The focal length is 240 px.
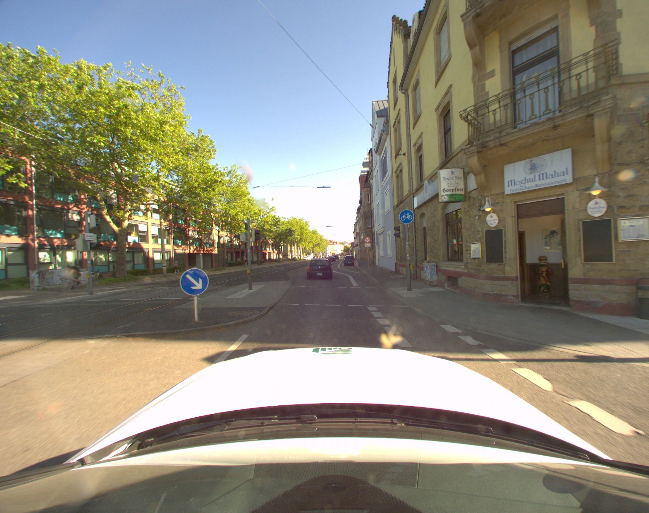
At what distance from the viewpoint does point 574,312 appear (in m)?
5.63

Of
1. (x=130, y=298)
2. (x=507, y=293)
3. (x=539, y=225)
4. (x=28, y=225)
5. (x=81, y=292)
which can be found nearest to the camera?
(x=507, y=293)

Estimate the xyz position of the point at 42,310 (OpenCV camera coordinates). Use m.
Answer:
(-9.39, 1.80, 7.95)

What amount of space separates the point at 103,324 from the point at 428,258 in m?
13.0

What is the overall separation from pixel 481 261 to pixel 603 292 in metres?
2.60

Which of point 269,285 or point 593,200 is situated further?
point 269,285

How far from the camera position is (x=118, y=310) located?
7.30 meters

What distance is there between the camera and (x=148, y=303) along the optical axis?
27.2 ft

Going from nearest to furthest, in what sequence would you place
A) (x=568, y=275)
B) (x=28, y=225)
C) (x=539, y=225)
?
1. (x=568, y=275)
2. (x=539, y=225)
3. (x=28, y=225)

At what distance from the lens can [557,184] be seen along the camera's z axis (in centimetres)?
586

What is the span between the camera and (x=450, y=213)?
10453mm

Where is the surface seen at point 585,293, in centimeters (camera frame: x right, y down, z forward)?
(595, 87, 563)

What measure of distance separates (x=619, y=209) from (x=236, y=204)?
36977mm

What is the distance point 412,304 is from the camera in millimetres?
7535

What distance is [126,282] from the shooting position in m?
20.8

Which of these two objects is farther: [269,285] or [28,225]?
[28,225]

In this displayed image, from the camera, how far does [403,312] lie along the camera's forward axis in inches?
258

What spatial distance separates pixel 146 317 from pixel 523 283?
1117cm

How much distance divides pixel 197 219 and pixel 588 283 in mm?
39145

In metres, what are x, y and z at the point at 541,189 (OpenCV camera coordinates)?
(5.43, -1.66, 6.21)

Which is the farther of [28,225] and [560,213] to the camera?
[28,225]

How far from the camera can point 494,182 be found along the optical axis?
22.9ft

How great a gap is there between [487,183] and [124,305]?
12.3 m
